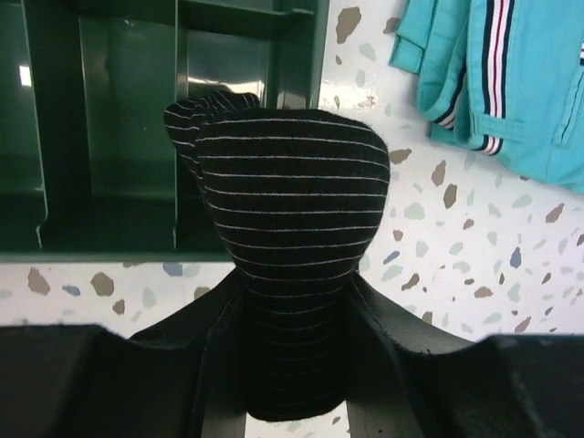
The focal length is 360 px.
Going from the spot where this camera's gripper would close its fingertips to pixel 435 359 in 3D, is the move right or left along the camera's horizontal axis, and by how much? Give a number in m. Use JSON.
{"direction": "right", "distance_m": 0.018}

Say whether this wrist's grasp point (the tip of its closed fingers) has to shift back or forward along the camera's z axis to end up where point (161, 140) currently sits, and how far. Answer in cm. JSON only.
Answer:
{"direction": "forward", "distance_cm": 8.2}

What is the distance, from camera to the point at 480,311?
1.134ft

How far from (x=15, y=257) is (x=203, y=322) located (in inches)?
5.03

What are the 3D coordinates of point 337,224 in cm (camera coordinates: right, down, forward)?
(1.1, 0.0, 10.0)

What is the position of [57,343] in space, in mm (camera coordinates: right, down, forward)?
(-23, 11, 33)

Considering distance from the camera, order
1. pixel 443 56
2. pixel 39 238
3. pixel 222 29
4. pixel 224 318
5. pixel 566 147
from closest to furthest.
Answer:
pixel 224 318 < pixel 39 238 < pixel 222 29 < pixel 443 56 < pixel 566 147

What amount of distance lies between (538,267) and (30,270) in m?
0.428

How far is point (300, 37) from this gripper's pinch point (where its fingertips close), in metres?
0.113

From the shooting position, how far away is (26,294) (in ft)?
0.798

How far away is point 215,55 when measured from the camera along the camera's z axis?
0.727 feet

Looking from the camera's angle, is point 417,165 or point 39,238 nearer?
point 39,238

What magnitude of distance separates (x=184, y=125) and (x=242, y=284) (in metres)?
0.069

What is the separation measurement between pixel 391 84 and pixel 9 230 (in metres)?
0.247

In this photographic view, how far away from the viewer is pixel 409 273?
312 millimetres

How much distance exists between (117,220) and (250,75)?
0.121m

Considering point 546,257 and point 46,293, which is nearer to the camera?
point 46,293

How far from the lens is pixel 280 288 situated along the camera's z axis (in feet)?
0.342

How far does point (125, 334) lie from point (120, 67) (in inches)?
7.36

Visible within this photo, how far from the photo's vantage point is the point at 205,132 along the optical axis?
3.87 inches

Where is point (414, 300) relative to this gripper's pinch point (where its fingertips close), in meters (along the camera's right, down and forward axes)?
(0.105, 0.051, 0.173)

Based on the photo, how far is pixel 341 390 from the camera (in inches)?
4.62

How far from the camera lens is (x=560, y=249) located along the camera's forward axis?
1.131 ft

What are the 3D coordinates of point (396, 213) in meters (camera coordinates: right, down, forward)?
(0.078, -0.009, 0.290)

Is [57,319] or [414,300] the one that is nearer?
[57,319]

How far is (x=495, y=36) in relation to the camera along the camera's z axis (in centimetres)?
22.8

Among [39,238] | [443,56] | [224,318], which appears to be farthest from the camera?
[443,56]
